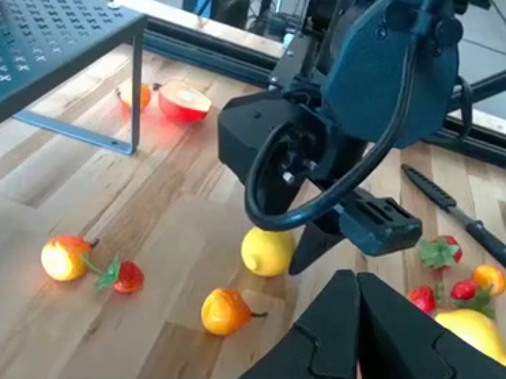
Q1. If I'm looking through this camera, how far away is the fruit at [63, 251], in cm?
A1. 30.0 centimetres.

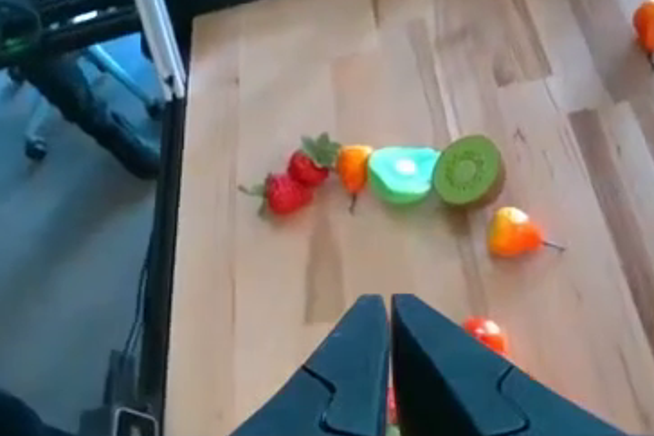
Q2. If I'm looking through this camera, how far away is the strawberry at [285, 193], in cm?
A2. 43.3 centimetres.

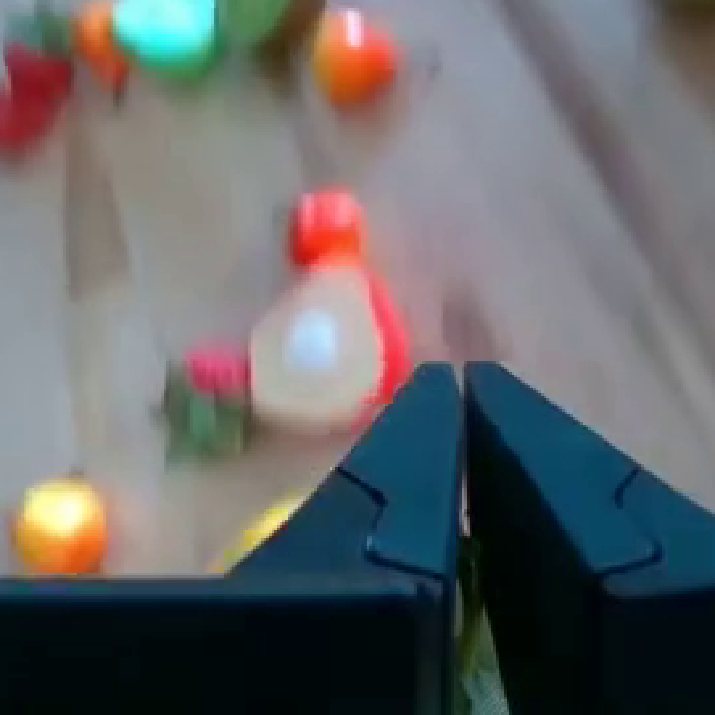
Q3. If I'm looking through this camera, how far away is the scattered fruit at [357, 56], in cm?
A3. 33.5 centimetres.

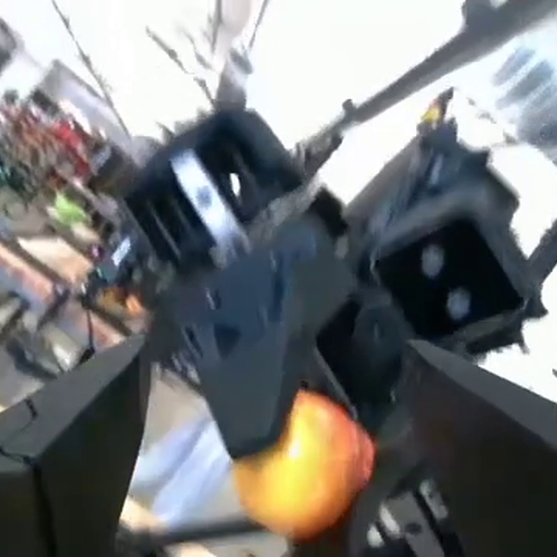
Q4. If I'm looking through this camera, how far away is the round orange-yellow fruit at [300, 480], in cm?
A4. 11.0 centimetres.

